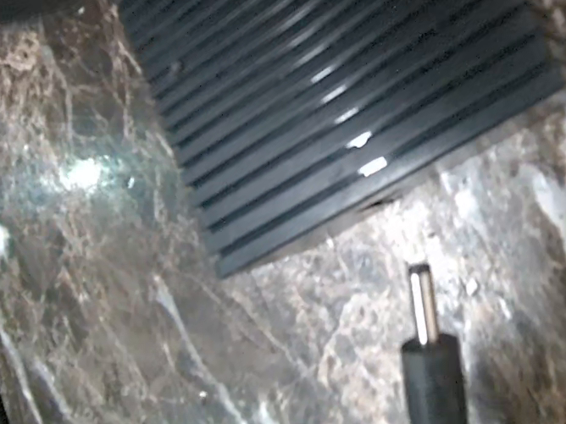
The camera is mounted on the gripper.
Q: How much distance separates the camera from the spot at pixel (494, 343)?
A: 10.7 cm
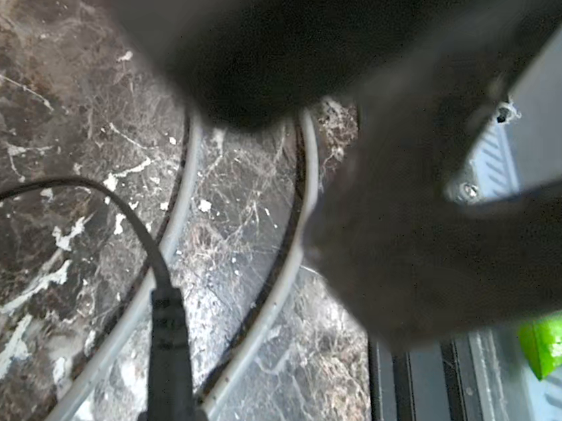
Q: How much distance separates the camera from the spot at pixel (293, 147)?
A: 24.7 cm
